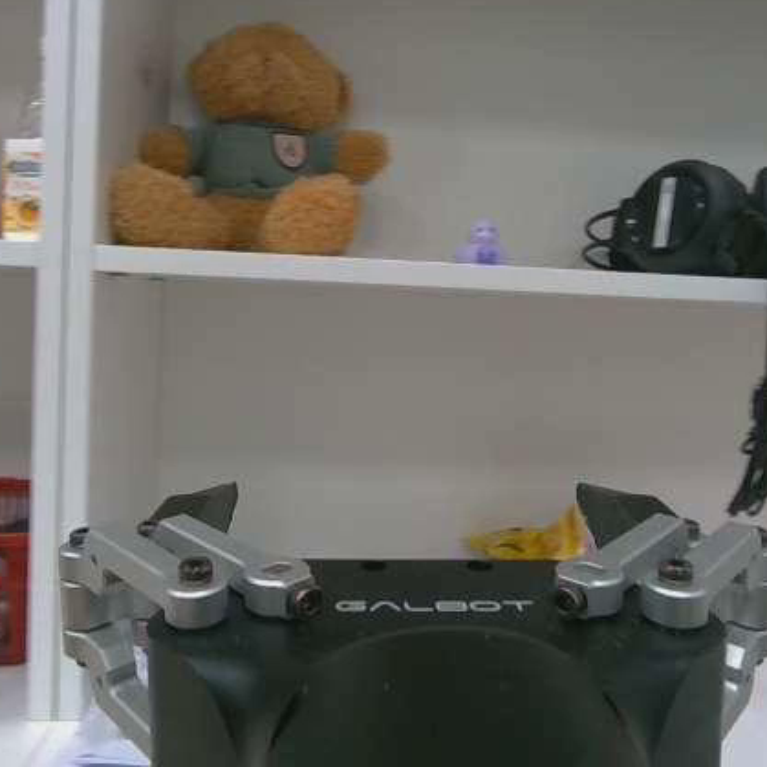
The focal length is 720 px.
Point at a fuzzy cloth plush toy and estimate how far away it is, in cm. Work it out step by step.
Pixel: (262, 180)
Endpoints: (150, 131), (386, 144)
Size in the image = sqrt((386 - 150)^2 + (144 - 131)^2) = 236 px
Physical size ≈ 20.9 cm
Distance from the camera = focal length * physical size / size in the image = 720 * 20.9 / 236 = 63.8 cm
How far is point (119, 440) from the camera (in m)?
0.594
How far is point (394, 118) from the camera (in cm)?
74.8
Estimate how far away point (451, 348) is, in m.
0.765
